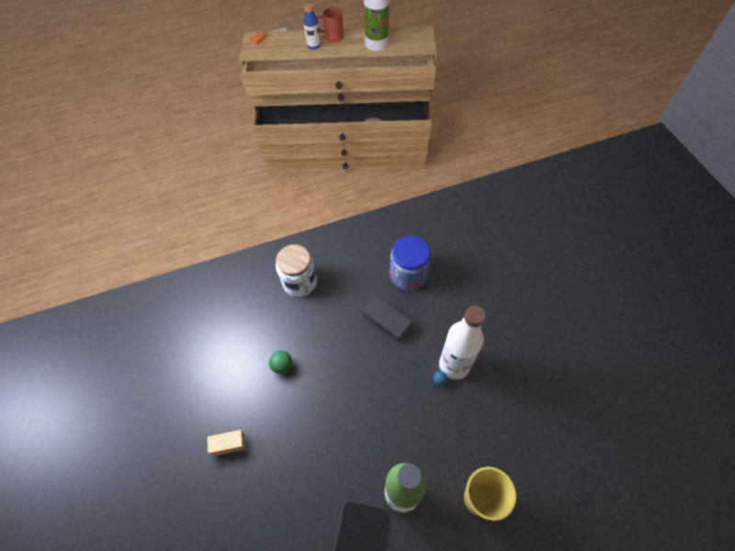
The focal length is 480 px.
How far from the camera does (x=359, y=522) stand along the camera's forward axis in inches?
31.48

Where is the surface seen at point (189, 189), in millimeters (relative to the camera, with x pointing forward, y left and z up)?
(2122, 787, 380)

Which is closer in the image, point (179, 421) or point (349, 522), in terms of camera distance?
point (349, 522)

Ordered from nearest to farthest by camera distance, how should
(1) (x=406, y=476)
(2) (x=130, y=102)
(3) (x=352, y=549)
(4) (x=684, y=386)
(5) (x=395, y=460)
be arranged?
(1) (x=406, y=476) → (3) (x=352, y=549) → (5) (x=395, y=460) → (4) (x=684, y=386) → (2) (x=130, y=102)

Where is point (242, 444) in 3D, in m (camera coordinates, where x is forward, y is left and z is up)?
(0.845, 0.221, -0.299)

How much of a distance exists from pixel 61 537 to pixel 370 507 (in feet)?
1.714

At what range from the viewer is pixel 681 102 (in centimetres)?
118.5

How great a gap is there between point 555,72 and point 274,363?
227.9 cm

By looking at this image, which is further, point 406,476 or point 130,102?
point 130,102

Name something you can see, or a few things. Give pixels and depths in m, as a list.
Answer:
- bottle (463, 344): 0.794 m
- box (387, 319): 0.963 m
- jar (410, 263): 0.947 m

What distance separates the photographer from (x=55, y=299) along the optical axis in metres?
1.859

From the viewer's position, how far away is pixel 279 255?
957mm

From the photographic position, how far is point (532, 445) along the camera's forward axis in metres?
0.862

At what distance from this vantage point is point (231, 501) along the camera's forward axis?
32.54 inches

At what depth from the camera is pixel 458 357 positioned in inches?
32.58

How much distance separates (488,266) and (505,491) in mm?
465

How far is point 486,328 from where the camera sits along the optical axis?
3.208ft

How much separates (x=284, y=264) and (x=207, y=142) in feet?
5.131
